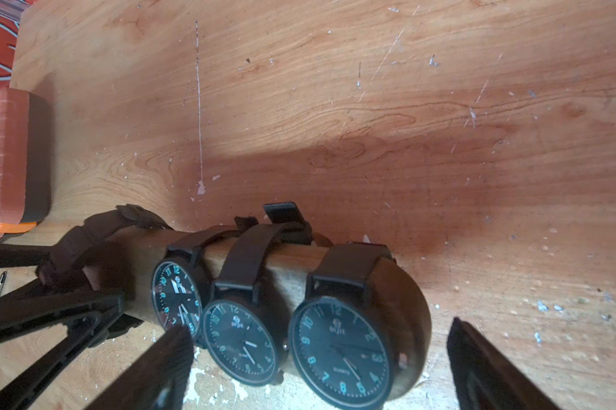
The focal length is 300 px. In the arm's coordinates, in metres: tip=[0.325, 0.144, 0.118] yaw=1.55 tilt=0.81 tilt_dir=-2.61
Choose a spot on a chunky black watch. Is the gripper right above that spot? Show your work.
Chunky black watch: pixel (243, 323)
Where the gripper would land: (334, 332)
Offset right in the picture: about -0.042 m
Offset up in the picture: about -0.003 m
Picture right, in the arm's axes = (cos(yaw), sin(yaw)) = (cos(1.55), sin(1.55)) = (0.021, 1.000)
Picture up, in the arm's axes = (-sin(yaw), cos(yaw)) = (-1.000, 0.021)
Move = offset right * picture right + offset up * picture up = -0.042 * (0.021, 1.000) + (-0.003) * (-1.000, 0.021) = (0.002, -0.042) m
Target = tip + move = (0.325, 0.144) + (0.002, -0.042) = (0.327, 0.102) m
Distance to move = sqrt(0.002^2 + (-0.042)^2) = 0.042 m
Lined up (within 0.02 m)? 0.042 >= 0.02, so no
